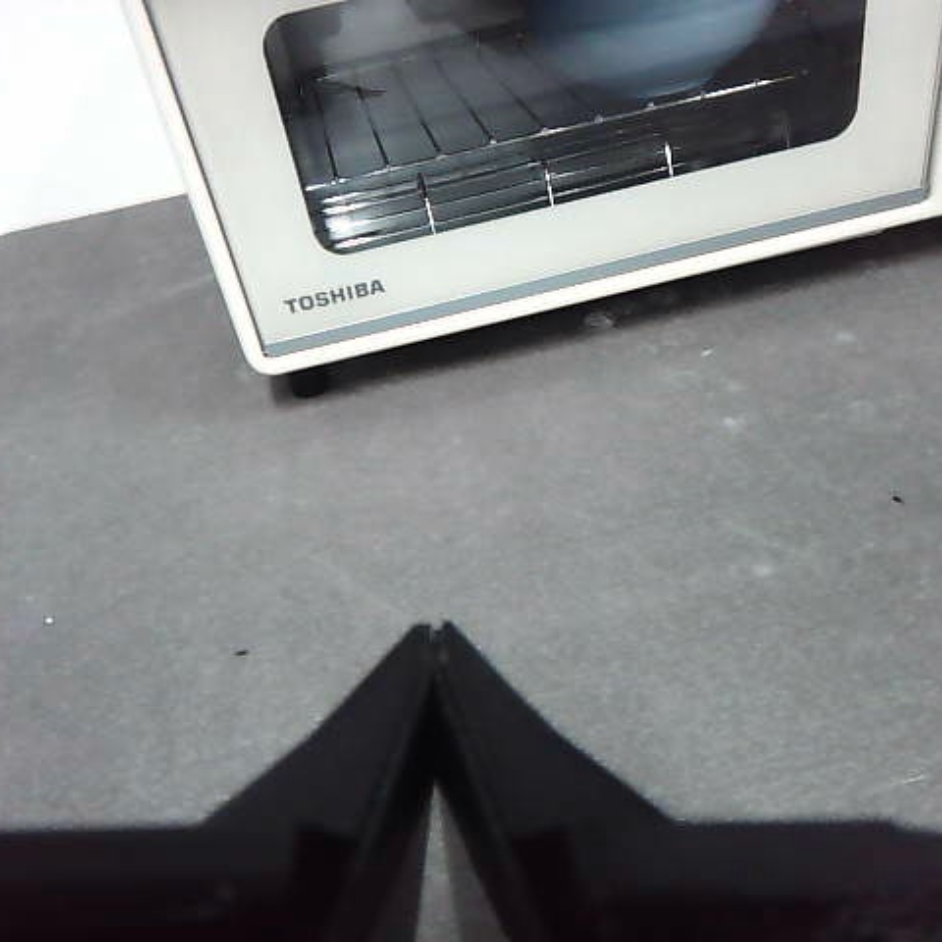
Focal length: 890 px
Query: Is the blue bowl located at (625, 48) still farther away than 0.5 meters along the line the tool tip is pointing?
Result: no
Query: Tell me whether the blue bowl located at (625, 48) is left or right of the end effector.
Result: right
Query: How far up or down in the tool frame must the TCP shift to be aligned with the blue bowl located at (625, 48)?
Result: up 0.103 meters
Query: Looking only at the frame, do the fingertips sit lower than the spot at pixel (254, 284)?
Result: yes
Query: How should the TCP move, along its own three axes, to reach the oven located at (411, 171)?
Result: left 0.008 meters; up 0.060 meters; forward 0.246 meters
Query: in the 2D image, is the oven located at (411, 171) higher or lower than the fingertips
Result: higher
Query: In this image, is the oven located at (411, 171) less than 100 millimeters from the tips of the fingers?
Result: no
